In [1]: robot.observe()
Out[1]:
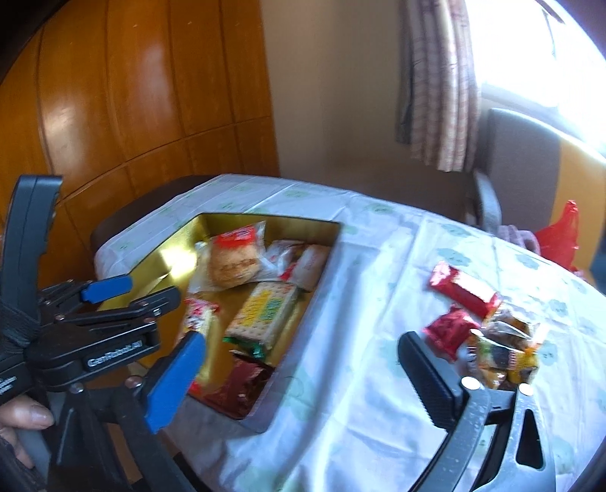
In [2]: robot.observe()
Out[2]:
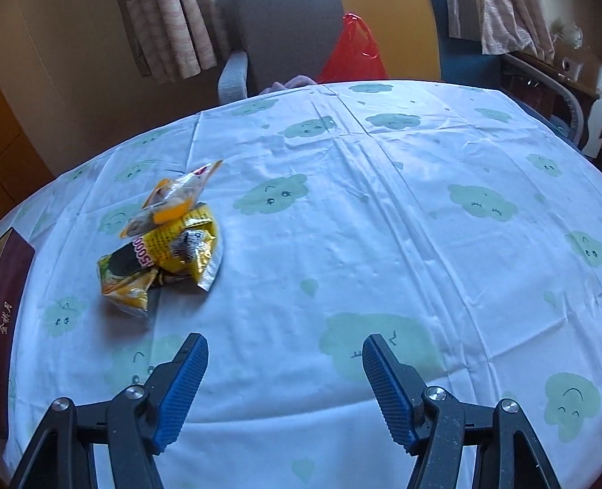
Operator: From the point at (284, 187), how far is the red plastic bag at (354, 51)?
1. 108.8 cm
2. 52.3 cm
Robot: 2. 52.3 cm
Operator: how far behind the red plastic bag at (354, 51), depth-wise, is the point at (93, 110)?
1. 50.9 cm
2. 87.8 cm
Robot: 1. 50.9 cm
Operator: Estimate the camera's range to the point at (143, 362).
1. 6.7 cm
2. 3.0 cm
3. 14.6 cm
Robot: 3. 14.6 cm
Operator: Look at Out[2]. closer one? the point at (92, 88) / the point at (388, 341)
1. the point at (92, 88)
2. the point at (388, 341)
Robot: 2. the point at (388, 341)
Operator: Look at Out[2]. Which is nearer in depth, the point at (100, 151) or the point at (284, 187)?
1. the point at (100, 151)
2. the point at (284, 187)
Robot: 2. the point at (284, 187)
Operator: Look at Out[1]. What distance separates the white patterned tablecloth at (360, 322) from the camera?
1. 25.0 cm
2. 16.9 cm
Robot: 1. 25.0 cm
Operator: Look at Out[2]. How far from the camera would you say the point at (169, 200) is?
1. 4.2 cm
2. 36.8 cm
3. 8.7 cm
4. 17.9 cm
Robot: 4. 17.9 cm
